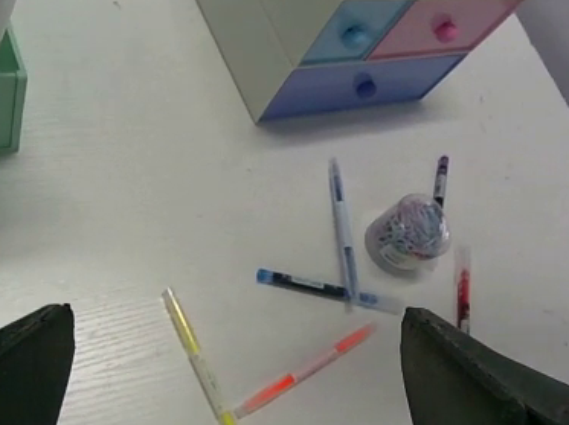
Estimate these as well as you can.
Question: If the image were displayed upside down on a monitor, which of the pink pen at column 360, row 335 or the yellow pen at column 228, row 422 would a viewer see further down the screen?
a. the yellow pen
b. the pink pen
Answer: b.

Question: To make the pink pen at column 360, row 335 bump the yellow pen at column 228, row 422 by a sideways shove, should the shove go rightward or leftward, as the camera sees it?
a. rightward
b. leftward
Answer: b.

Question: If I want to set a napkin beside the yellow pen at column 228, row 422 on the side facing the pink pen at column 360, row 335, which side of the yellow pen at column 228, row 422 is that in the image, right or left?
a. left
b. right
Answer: b.

